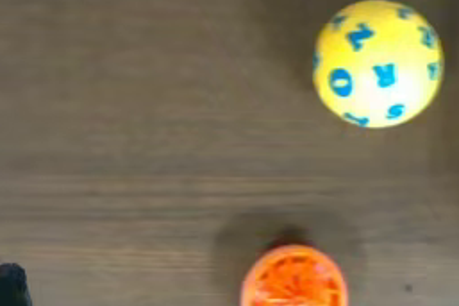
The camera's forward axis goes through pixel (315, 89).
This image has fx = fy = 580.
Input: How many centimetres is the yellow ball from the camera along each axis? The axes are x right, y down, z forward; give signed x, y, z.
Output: (3.0, -1.3, 27.4)
